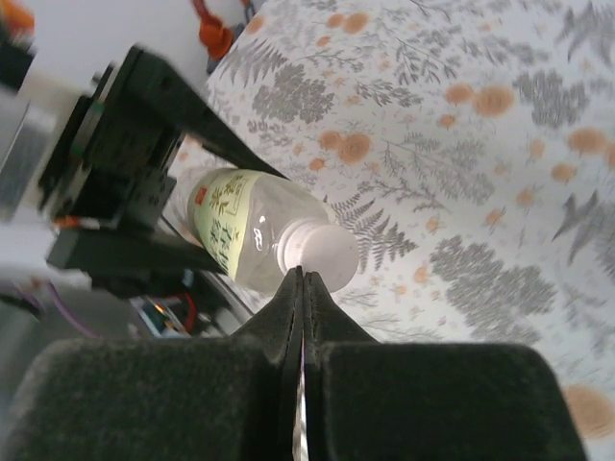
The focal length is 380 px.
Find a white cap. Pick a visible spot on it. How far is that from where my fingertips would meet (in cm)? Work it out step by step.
Where the fingertips would meet: at (304, 277), depth ≈ 14.9 cm
White cap: at (317, 245), depth ≈ 14.9 cm
Ahead = object depth - fingertip depth = 14.9 - 14.9 = 0.0 cm
Right of the fingertips ≈ 0.5 cm
Down from the fingertips ≈ -1.3 cm
Distance = sqrt(ahead^2 + right^2 + down^2) = sqrt(0.0^2 + 0.5^2 + (-1.3)^2) = 1.4 cm
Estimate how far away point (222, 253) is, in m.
0.20
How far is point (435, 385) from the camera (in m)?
0.03
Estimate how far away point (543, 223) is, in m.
0.37
